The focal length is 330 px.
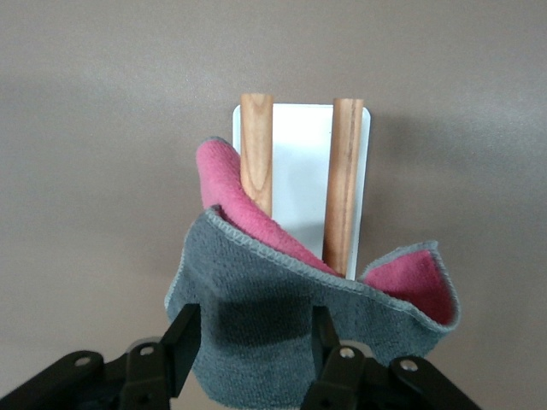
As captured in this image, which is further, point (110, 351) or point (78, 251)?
point (110, 351)

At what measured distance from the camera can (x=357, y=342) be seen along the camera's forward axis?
0.574ft

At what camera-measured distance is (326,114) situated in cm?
25.3

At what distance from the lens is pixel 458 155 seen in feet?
0.851

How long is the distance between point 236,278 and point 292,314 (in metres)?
0.032

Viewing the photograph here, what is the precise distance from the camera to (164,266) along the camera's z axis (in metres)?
0.308

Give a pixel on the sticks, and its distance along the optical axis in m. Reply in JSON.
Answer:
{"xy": [256, 154], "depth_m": 0.144}

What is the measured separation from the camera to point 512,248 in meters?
0.275

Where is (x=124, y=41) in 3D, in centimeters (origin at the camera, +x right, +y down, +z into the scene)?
(-12.0, -13.2, 25.8)

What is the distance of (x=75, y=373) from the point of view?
0.336 ft

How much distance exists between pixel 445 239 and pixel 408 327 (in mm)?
130

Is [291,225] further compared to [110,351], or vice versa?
[110,351]

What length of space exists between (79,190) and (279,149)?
18.4 cm

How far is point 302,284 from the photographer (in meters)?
0.151

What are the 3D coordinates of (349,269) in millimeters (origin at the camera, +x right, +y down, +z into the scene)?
(65, 53, 291)

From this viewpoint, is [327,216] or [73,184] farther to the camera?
[73,184]

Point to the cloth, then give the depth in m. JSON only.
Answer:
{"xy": [291, 336], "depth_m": 0.157}

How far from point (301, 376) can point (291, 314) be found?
0.035 m

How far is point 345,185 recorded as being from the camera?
17.2cm
